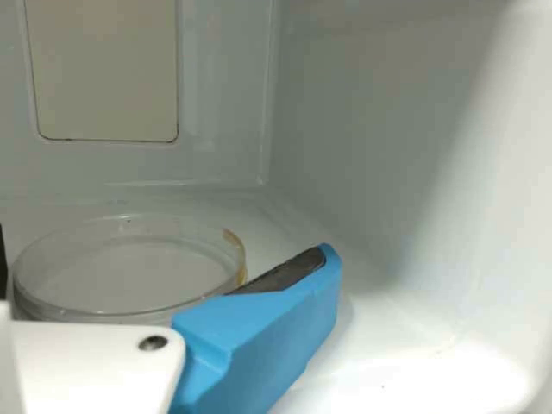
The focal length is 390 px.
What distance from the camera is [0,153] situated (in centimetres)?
27.0

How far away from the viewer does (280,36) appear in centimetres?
30.4

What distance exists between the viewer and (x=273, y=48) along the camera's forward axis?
309 mm

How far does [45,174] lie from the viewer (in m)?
0.283

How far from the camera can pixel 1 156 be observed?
0.271m

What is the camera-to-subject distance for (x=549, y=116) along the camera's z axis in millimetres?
123
